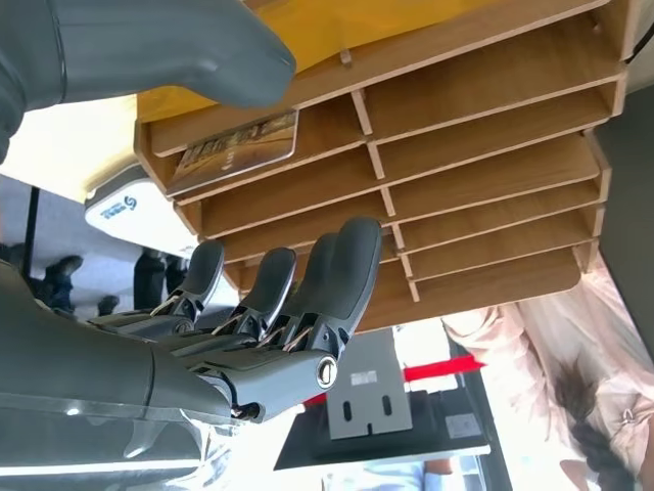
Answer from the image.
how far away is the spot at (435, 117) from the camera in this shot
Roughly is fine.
24 centimeters
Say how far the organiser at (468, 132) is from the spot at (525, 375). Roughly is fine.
88 centimeters
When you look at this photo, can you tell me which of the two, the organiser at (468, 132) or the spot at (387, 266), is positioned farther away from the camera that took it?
the spot at (387, 266)
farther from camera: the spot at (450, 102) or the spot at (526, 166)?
the spot at (526, 166)
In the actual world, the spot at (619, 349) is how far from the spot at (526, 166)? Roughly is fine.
82 centimeters
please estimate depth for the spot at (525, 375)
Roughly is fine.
100 centimeters
